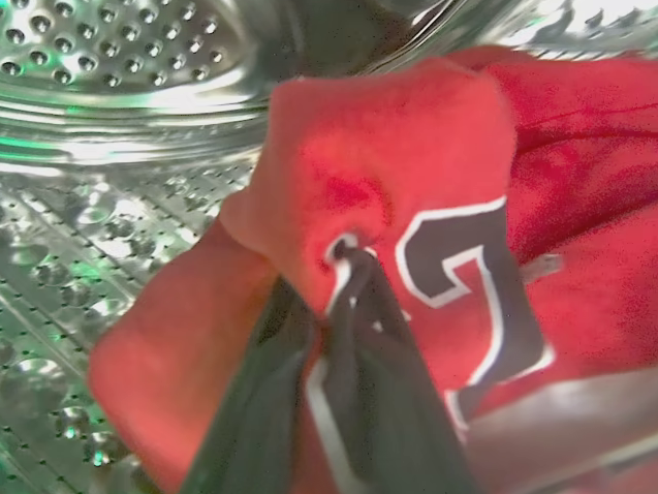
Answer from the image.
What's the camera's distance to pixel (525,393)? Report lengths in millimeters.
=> 178 millimeters
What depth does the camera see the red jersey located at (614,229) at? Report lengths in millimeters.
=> 192 millimeters
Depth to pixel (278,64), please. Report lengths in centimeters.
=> 36 centimeters
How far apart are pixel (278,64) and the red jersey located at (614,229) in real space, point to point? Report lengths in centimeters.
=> 26 centimeters
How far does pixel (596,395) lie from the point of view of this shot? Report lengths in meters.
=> 0.16 meters
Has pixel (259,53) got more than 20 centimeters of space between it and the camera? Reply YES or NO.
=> YES
